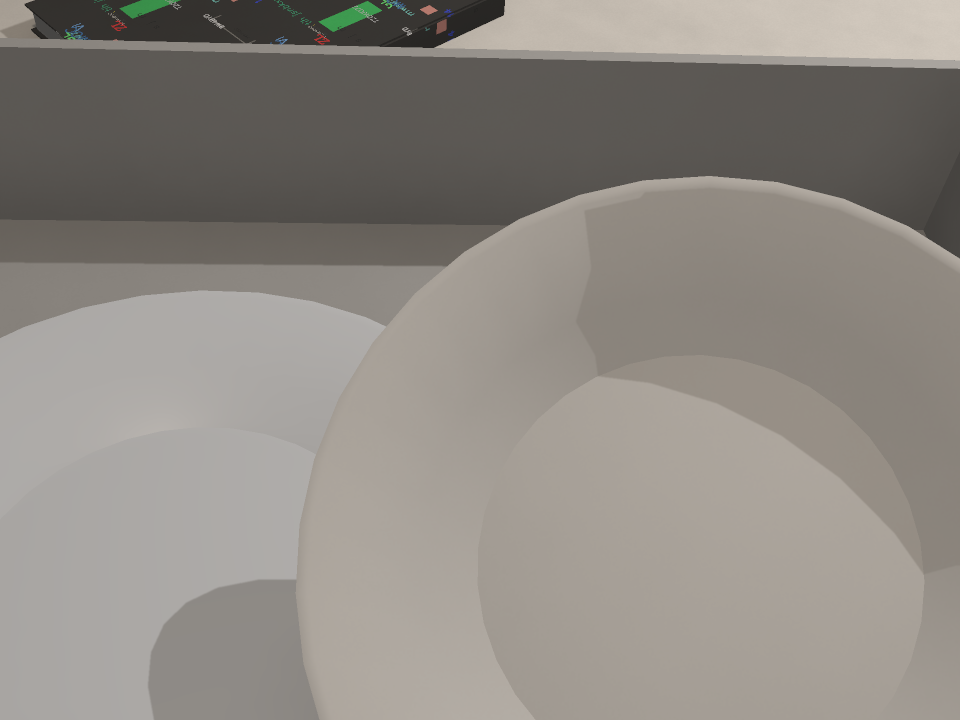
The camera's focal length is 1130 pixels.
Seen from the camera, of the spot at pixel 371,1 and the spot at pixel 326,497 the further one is the spot at pixel 371,1.
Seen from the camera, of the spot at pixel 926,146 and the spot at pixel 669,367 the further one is the spot at pixel 926,146.
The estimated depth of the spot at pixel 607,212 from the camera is 28.4 cm.
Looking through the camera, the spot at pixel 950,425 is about 26.6 cm away.
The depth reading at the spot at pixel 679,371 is 28.8 cm.
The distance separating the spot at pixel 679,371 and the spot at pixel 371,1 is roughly 28.7 cm.
